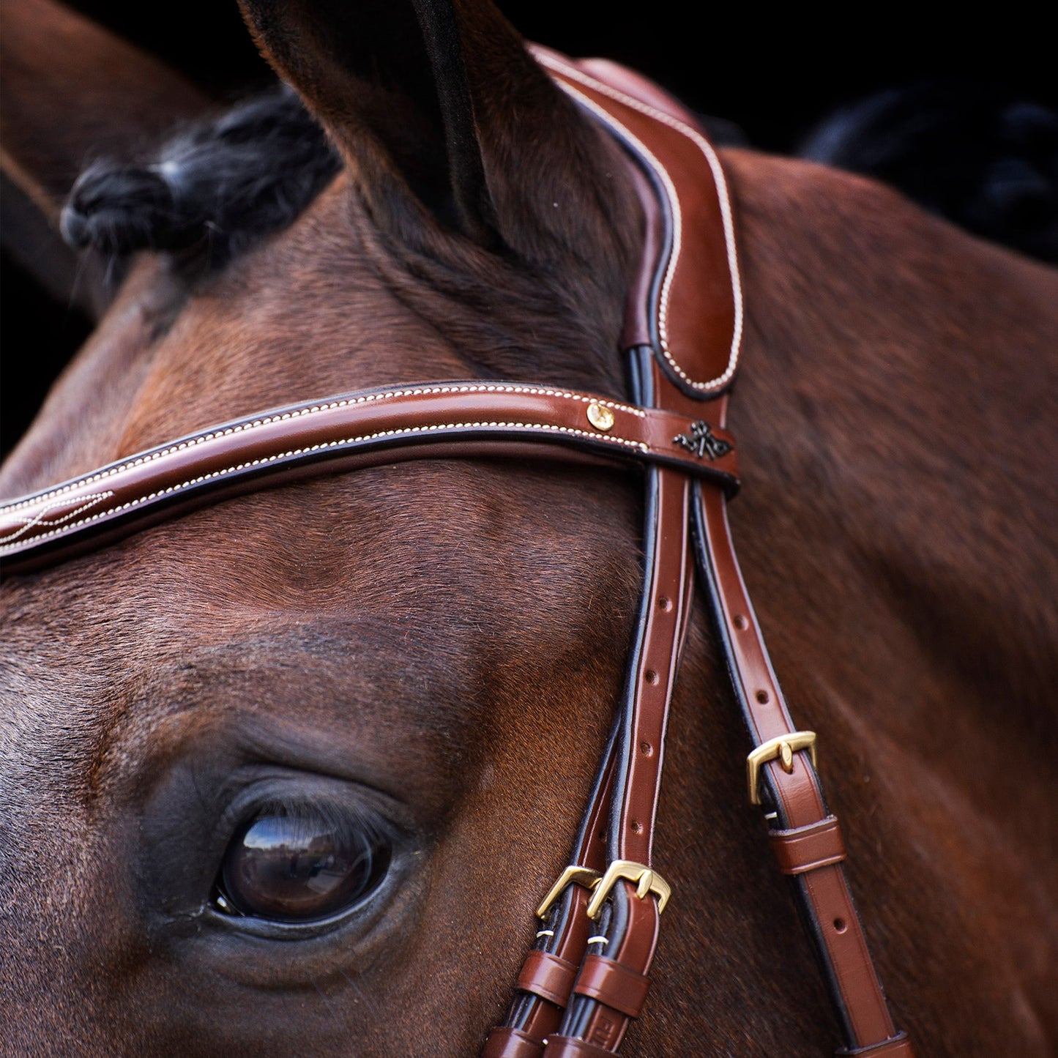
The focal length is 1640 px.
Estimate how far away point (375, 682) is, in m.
0.435
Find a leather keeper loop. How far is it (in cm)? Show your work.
Location: (808, 846)
Edges: (775, 854), (842, 839)
Size in the image = √((842 - 775)² + (854 - 839)²) = 69 px
Real size ≈ 1.9 cm
Distance from the camera = focal length · real size / size in the image = 1640 · 1.9 / 69 = 45.2 cm
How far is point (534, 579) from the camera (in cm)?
45.9
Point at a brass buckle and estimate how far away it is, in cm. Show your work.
Location: (630, 875)
Edges: (594, 889), (667, 881)
Size in the image = √((667 - 594)² + (889 - 881)²) = 73 px
Real size ≈ 2.0 cm
Distance from the camera = focal length · real size / size in the image = 1640 · 2.0 / 73 = 44.9 cm
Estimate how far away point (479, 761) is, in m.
0.444
